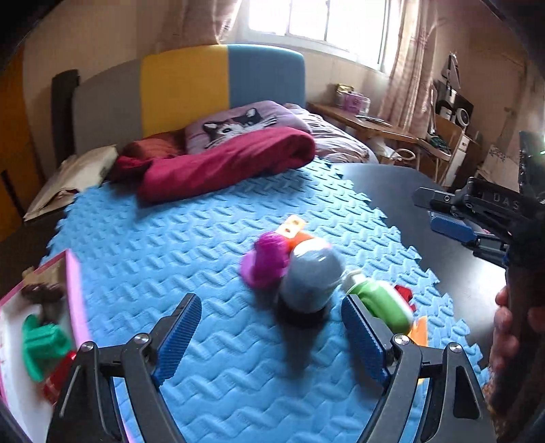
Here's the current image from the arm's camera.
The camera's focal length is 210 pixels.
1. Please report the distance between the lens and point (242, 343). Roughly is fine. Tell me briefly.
Point (242, 343) sits 16 cm from the camera.
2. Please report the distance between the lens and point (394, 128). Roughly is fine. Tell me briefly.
Point (394, 128) sits 103 cm from the camera.
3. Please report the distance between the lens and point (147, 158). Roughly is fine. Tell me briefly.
Point (147, 158) sits 44 cm from the camera.
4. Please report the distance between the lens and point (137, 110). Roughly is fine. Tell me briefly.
Point (137, 110) sits 62 cm from the camera.
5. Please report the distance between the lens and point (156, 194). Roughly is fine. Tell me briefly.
Point (156, 194) sits 27 cm from the camera.
